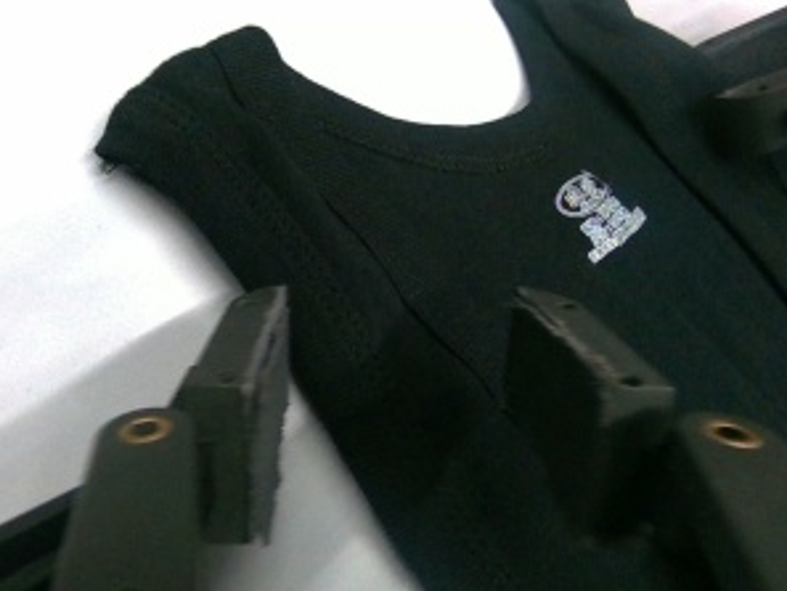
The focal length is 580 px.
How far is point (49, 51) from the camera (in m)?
0.13
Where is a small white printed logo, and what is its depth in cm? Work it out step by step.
Position in the image: (600, 215)
Opposite edges: (575, 178), (621, 243)
Size in the image = sqrt((621 - 575)**2 + (243 - 178)**2) = 80 px
Physical size ~ 2.3 cm
Distance from the camera = focal length * physical size / size in the image = 580 * 2.3 / 80 = 16.7 cm
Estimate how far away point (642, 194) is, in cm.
17.6
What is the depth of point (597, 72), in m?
0.20
